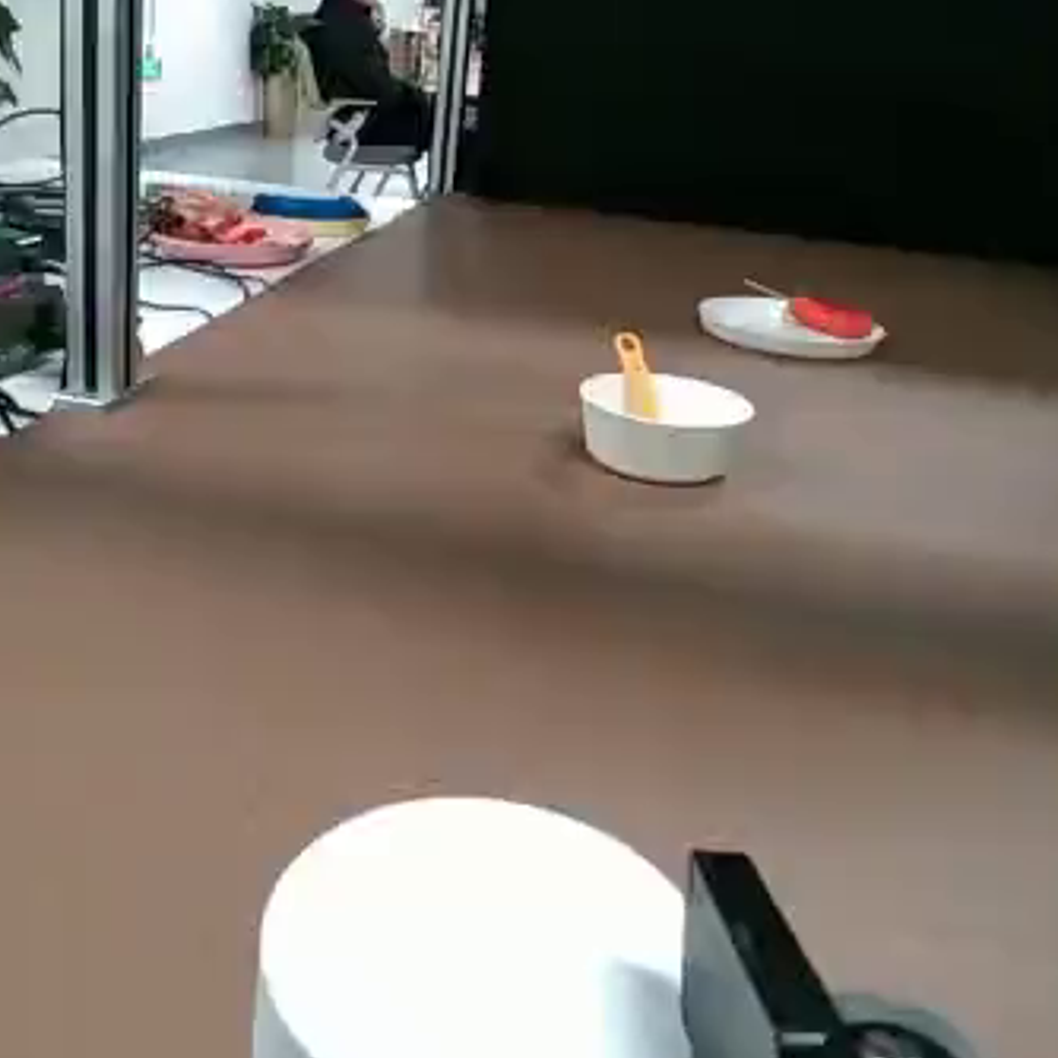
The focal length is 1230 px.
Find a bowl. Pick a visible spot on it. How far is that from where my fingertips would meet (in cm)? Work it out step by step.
Where the fingertips would meet: at (330, 866), depth ~ 15.6 cm
Bowl: at (682, 448), depth ~ 81.1 cm
Ahead = object depth - fingertip depth = 81.1 - 15.6 = 65.5 cm
Right of the fingertips ~ 19.7 cm
Down from the fingertips ~ -6.3 cm
Total distance = sqrt(ahead**2 + right**2 + down**2) = sqrt(65.5**2 + 19.7**2 + (-6.3)**2) = 68.7 cm
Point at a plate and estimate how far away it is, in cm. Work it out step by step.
Position in the image: (758, 324)
Edges: (700, 314), (881, 344)
Apparent span = sqrt((881 - 700)**2 + (344 - 314)**2) = 183 px
Real span ~ 17.5 cm
Distance = focal length * real span / apparent span = 1230 * 17.5 / 183 = 117.6 cm
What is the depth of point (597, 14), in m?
1.828
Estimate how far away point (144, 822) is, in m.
0.454
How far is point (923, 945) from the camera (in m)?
0.420
